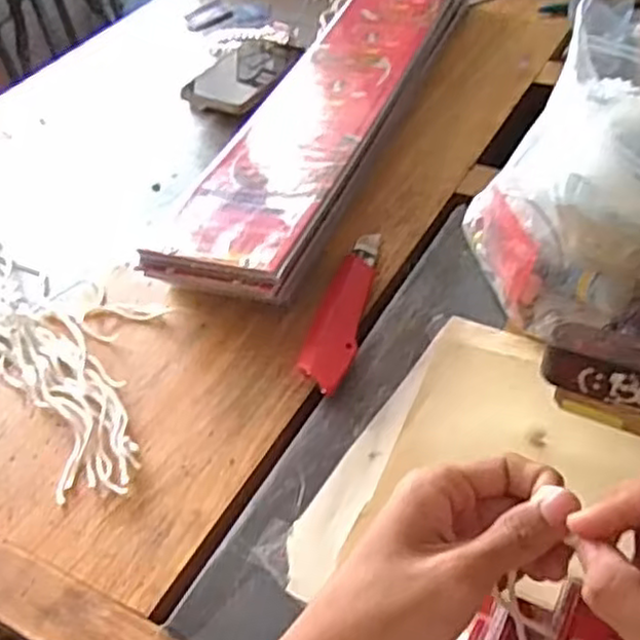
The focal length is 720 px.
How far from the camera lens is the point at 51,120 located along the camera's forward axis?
2.700 ft

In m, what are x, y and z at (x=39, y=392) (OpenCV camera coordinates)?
(-0.188, 0.049, 0.491)

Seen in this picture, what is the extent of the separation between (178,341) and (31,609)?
0.206m

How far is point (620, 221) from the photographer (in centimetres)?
40.5

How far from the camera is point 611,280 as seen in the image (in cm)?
42.8

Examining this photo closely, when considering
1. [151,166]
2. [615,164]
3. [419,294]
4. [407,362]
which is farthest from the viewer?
[151,166]

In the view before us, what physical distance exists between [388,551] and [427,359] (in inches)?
8.31

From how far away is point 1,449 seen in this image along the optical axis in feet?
1.527

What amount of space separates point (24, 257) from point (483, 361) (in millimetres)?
405

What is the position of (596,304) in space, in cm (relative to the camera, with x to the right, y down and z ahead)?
(16.9, -0.9, 43.9)

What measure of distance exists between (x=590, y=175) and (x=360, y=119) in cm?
26.8

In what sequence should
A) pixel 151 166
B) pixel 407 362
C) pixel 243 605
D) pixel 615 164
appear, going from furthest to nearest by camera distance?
pixel 151 166 > pixel 407 362 > pixel 615 164 > pixel 243 605

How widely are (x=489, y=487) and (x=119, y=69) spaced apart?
0.783 meters

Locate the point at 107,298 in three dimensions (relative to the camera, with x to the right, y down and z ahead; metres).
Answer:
(-0.163, -0.016, 0.564)

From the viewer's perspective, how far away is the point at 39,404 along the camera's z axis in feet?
1.597

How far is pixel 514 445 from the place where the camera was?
0.418 metres

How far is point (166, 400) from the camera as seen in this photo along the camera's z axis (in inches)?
19.01

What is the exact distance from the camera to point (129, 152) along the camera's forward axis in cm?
76.4

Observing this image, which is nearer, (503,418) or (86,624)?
(86,624)

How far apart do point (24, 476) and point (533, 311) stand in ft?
1.113

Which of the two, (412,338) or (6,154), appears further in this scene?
(6,154)

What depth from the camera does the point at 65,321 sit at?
543 millimetres

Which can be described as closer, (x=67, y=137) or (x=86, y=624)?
(x=86, y=624)
